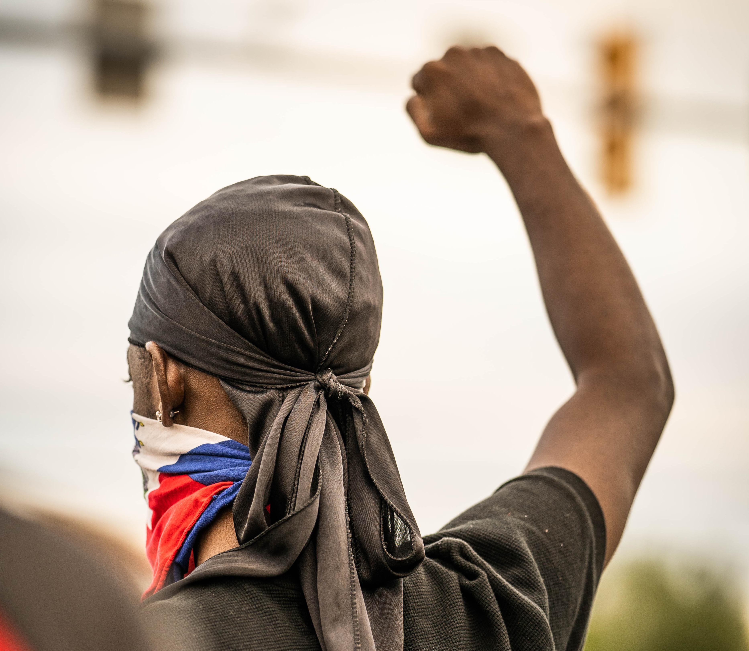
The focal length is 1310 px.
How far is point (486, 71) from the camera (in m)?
1.293
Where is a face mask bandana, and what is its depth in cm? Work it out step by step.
Location: (183, 490)
Endpoints: (167, 584), (194, 428)
Apparent size = √((194 − 167)² + (584 − 428)²) = 158 px
Actual size ≈ 12.0 cm
Depth = focal length × actual size / apparent size = 1310 × 12.0 / 158 = 99.5 cm
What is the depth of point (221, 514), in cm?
97.0
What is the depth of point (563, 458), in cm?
113.2
